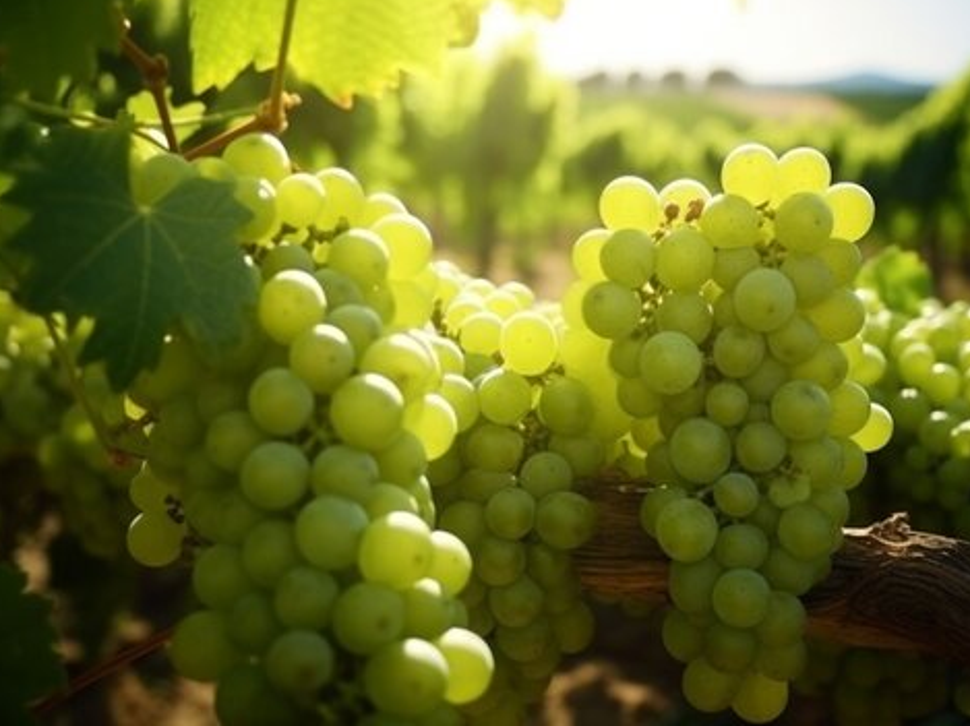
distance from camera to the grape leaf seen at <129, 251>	0.37 m
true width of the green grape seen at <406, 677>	0.02 m
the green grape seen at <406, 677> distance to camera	0.35 m
